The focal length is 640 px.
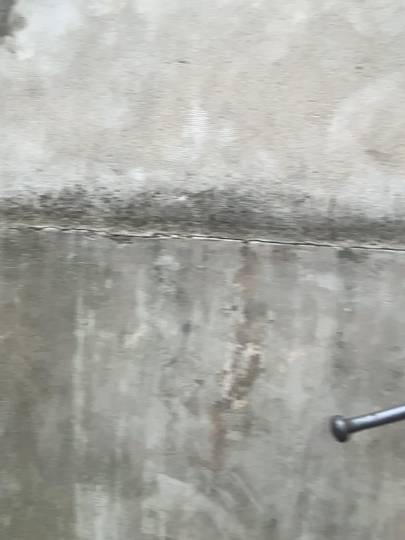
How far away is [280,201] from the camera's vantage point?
1.47m

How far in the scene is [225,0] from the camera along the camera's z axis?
1.43m

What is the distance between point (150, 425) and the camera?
1.49 meters

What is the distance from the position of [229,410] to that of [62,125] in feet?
2.47

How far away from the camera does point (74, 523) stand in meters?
1.51

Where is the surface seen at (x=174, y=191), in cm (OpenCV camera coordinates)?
(-6, -18, 146)

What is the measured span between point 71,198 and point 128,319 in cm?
31

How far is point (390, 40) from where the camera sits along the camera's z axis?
1.45 m

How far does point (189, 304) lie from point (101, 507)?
0.51m

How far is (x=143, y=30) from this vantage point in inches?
56.5

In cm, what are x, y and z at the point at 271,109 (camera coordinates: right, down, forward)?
(16, -37, 146)

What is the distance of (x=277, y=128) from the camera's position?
1463 mm

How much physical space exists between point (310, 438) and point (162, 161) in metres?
0.71

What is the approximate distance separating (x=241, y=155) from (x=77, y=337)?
1.83 ft

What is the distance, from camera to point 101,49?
1438 mm

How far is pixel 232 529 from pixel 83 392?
460 millimetres

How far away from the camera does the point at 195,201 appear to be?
1462 millimetres

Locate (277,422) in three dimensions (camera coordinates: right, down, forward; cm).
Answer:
(17, 34, 149)
